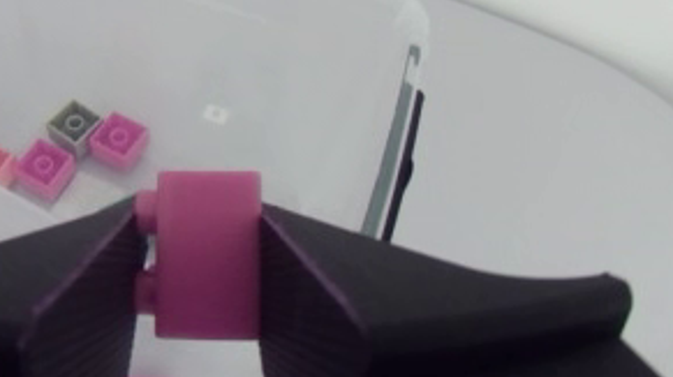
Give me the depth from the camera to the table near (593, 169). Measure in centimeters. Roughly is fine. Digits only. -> 47
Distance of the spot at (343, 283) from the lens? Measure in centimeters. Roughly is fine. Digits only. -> 6
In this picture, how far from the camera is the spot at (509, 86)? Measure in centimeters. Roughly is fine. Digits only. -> 51
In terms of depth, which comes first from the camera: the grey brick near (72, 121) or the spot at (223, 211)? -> spot at (223, 211)
